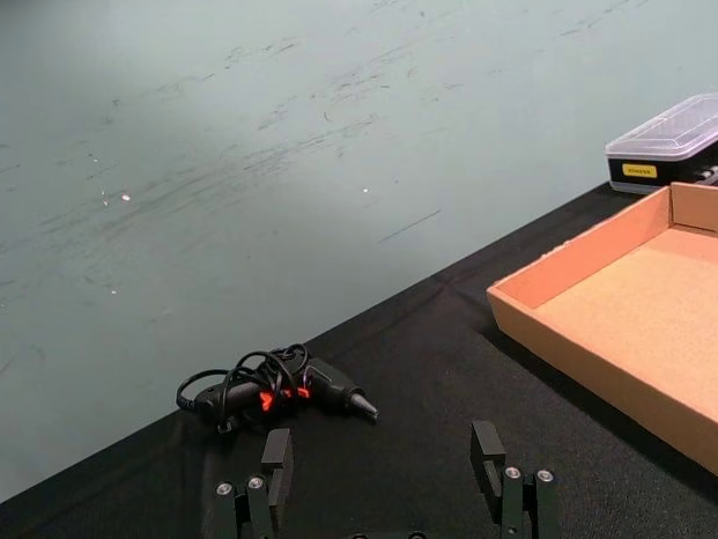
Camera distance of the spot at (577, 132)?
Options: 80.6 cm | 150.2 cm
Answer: 80.6 cm
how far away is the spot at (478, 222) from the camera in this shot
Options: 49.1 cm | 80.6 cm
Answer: 80.6 cm
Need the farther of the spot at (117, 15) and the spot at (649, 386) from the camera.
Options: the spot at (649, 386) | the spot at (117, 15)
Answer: the spot at (117, 15)
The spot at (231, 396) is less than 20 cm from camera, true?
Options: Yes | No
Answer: No
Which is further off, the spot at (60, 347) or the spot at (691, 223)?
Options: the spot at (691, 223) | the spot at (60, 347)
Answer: the spot at (60, 347)
